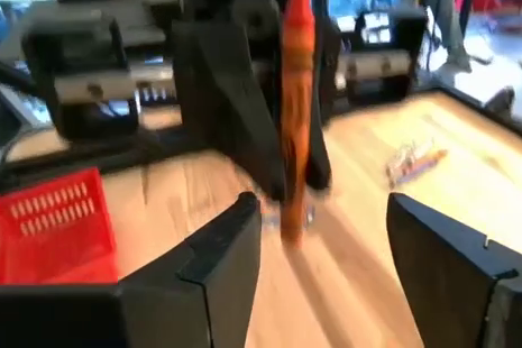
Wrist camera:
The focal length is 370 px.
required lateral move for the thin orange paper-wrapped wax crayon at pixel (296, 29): left
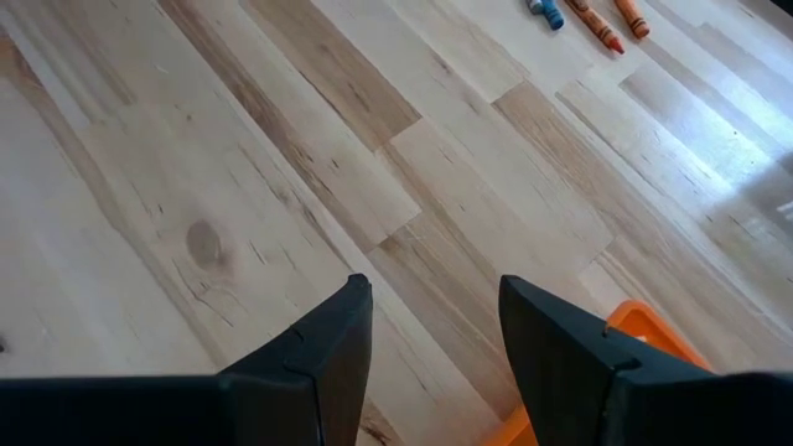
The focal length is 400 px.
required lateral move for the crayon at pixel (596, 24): right
